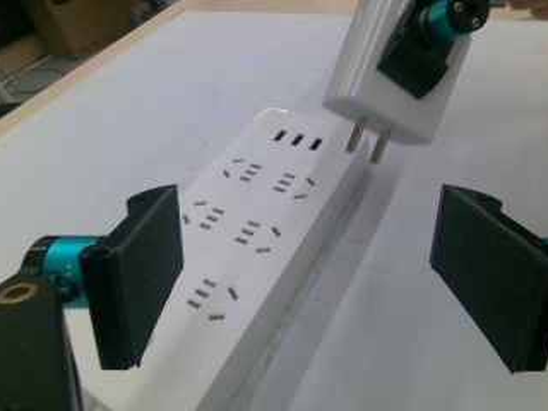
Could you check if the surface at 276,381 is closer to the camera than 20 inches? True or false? True
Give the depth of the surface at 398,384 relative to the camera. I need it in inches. About 6.6 inches
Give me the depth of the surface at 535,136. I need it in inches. About 10.8 inches
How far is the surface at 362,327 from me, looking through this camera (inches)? About 7.4 inches
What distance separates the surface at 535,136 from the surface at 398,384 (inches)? About 8.6 inches
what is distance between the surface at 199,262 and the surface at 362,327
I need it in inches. About 3.6 inches
